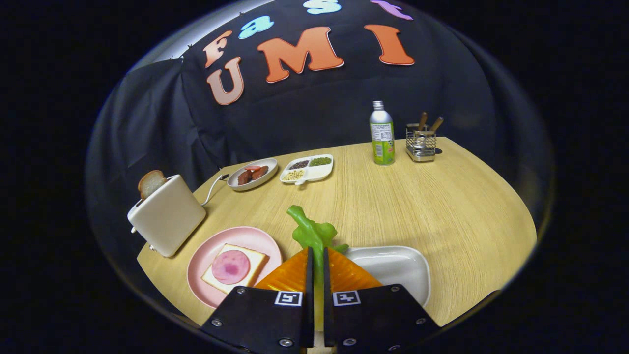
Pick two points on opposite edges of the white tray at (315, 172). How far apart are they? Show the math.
Physical size ≈ 16.5 cm
Edge pixels: (280, 176), (333, 163)
Apparent size = √((333 - 280)² + (176 - 163)²) = 55 px
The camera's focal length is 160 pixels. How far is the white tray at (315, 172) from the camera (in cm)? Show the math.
Distance from the camera = focal length · physical size / apparent size = 160 · 16.5 / 55 = 48.0 cm
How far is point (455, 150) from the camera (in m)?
0.363
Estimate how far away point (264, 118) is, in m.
0.726
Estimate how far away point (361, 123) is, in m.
0.616
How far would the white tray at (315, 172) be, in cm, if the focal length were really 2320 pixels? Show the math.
Distance from the camera = focal length · physical size / apparent size = 2320 · 16.5 / 55 = 696.0 cm
